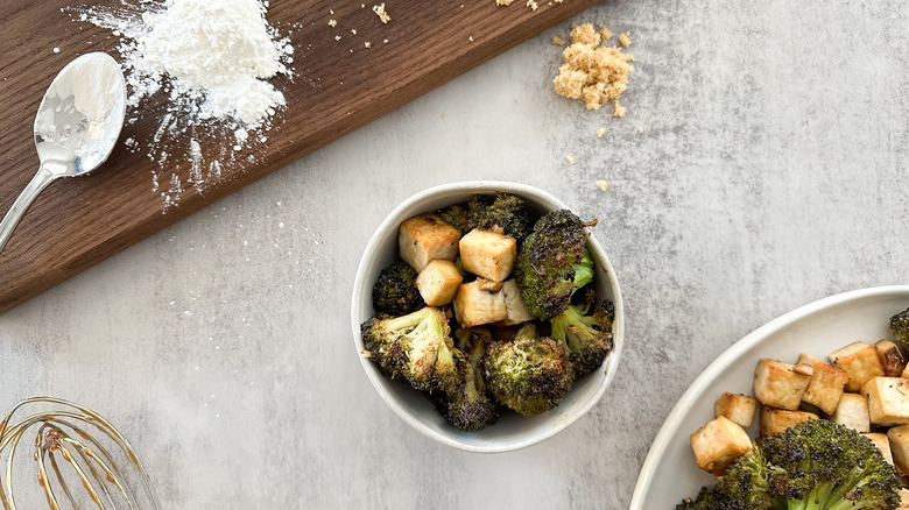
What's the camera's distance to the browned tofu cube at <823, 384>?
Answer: 17.9 inches
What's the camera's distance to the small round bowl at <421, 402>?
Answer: 17.7 inches
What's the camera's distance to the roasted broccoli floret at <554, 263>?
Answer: 16.3 inches
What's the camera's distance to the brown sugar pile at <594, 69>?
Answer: 19.8 inches
